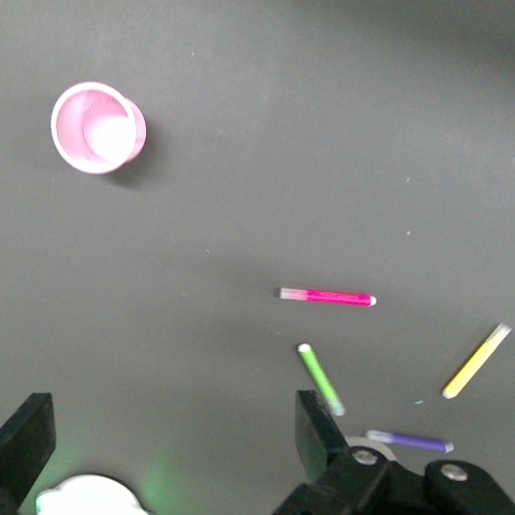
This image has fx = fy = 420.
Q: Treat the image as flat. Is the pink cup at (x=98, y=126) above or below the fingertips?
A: above
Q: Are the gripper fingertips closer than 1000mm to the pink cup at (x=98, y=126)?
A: yes
